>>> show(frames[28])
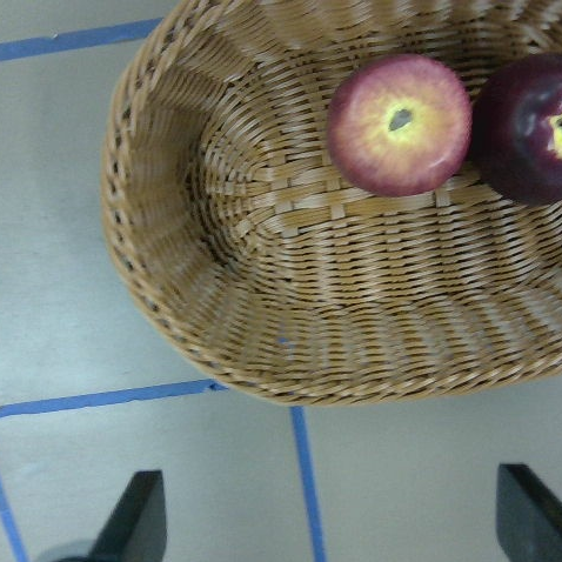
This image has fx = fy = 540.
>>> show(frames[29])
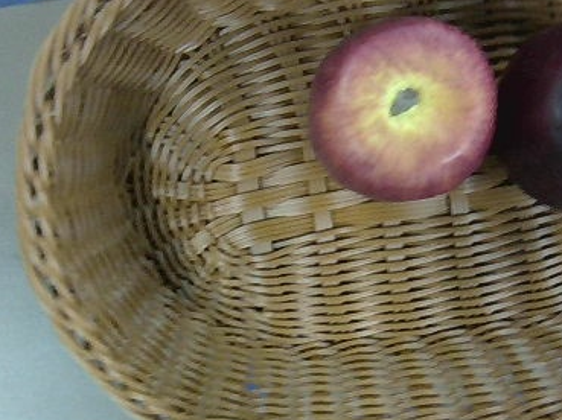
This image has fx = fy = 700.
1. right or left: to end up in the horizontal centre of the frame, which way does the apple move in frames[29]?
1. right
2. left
2. left
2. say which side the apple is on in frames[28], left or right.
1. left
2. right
2. right
